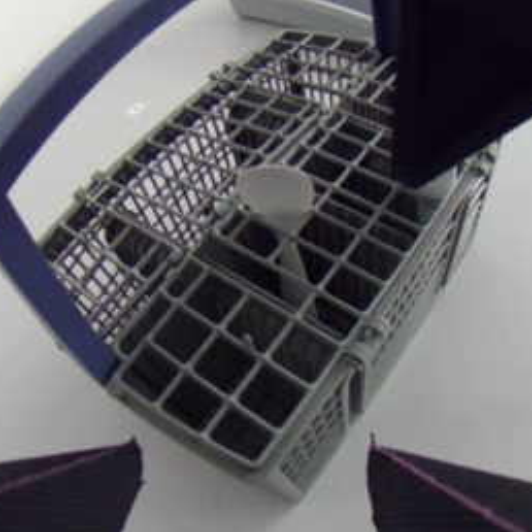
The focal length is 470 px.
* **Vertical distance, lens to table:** 25.7cm
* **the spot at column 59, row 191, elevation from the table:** 0.0cm
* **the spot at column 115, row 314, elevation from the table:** 12.3cm
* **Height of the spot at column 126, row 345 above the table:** 12.0cm
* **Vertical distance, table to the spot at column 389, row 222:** 11.7cm
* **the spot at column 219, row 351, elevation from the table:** 11.8cm
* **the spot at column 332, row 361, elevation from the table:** 12.0cm
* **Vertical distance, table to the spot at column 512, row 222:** 0.0cm
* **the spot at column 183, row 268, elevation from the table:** 12.3cm
